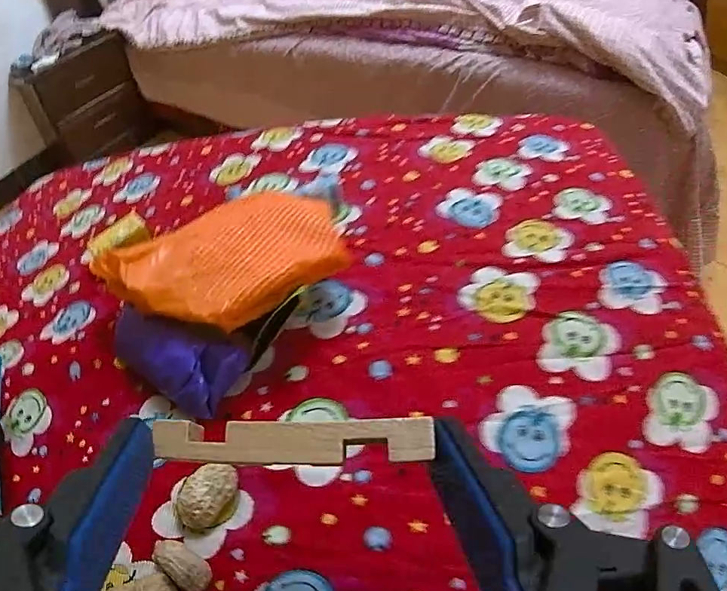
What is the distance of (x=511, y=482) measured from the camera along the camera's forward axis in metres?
0.088

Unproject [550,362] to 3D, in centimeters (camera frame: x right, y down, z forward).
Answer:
(8.3, 2.9, 19.2)

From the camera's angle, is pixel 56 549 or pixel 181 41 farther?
pixel 181 41

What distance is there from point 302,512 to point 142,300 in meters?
0.113

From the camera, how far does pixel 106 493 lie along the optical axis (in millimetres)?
78

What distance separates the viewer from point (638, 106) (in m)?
0.620

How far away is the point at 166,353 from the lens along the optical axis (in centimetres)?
18.2

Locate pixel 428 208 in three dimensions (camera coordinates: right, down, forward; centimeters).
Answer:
(4.0, -5.2, 27.6)

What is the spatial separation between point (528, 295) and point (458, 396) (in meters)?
0.068

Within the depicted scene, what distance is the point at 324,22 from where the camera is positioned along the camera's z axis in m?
0.971

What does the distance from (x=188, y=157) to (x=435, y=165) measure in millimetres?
209

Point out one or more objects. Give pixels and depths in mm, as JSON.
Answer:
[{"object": "red smiley-flower cloth", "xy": [549, 248], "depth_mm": 242}, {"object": "notched wooden strip", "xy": [293, 442], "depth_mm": 110}, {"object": "purple packet", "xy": [188, 368], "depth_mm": 177}, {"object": "orange plastic bag", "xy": [226, 254], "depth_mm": 197}]

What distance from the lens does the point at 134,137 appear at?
1668 mm

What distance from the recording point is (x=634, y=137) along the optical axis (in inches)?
25.60

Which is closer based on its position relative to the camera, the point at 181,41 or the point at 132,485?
the point at 132,485

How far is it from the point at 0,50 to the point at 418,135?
2001mm

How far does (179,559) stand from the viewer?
135 millimetres
